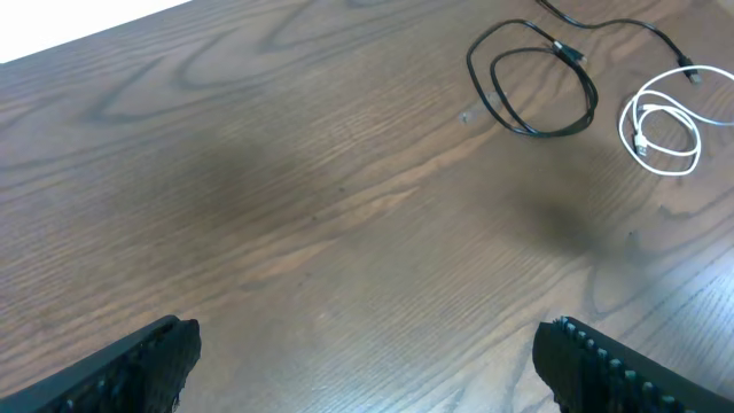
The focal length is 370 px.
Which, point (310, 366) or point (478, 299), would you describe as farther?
point (478, 299)

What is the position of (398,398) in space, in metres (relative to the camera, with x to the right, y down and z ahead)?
(0.026, 0.171, 0.331)

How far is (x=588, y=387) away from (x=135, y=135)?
431 millimetres

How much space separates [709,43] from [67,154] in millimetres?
871

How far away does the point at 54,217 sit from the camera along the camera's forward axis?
13.41 inches

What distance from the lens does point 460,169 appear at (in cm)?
42.4

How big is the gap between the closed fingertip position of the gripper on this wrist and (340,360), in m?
0.263

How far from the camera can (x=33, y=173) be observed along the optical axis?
35.2 centimetres

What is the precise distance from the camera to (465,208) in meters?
0.407

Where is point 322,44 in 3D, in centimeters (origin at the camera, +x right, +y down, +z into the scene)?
(-5.8, -20.0, 45.8)

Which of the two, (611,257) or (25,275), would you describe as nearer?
(25,275)

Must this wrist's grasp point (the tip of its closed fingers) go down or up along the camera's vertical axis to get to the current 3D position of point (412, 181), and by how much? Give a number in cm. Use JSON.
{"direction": "up", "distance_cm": 6.1}

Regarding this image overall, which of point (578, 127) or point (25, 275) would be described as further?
point (578, 127)

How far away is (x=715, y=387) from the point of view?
379mm

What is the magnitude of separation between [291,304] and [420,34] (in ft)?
1.224

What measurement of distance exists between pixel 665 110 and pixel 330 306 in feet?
1.699

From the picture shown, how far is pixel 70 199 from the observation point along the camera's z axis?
34.8cm

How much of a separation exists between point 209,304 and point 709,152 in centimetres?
63.7

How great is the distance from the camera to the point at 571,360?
0.085 meters

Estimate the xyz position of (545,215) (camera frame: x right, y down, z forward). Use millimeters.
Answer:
(198, 9, 419)

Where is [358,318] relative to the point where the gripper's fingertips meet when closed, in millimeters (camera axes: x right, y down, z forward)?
(-10, 71, 255)

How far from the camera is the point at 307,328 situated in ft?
1.116

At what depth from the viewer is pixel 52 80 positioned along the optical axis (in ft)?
1.271

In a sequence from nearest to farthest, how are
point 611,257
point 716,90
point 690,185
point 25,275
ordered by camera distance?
point 25,275, point 611,257, point 690,185, point 716,90

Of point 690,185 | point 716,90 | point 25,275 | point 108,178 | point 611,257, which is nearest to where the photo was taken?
point 25,275

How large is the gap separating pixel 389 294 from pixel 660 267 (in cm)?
31.5

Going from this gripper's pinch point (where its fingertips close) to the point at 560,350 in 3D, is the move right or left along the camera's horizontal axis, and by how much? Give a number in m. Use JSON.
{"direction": "right", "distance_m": 0.047}
